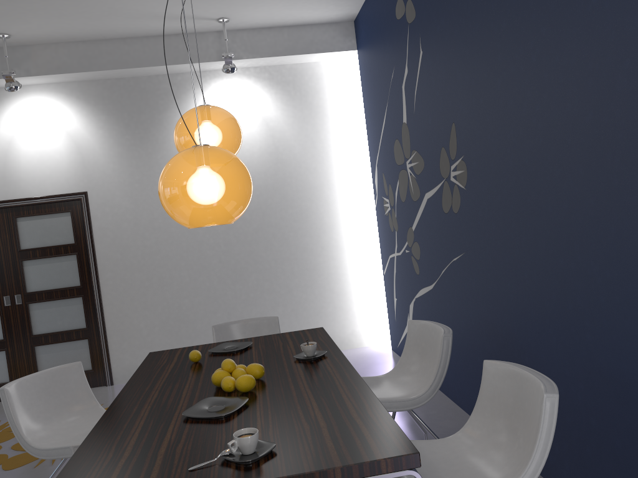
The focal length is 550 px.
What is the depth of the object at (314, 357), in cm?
291.2
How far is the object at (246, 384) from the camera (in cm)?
243.5
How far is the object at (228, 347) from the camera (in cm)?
332.9
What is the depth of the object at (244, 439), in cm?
176.1
